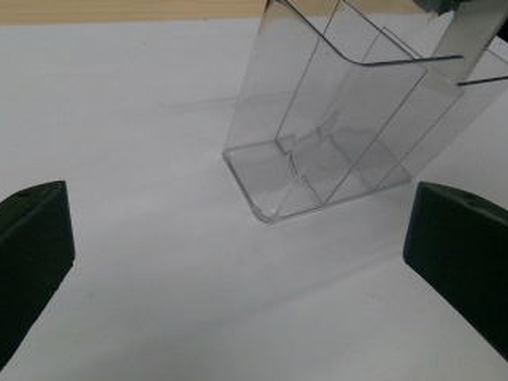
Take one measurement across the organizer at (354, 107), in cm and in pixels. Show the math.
Physical size ≈ 13.3 cm
Edge pixels: (236, 110), (479, 114)
Apparent size = sqrt((479 - 236)^2 + (114 - 110)^2) = 243 px
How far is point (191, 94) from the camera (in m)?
0.250
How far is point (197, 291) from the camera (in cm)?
16.0
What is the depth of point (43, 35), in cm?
26.3
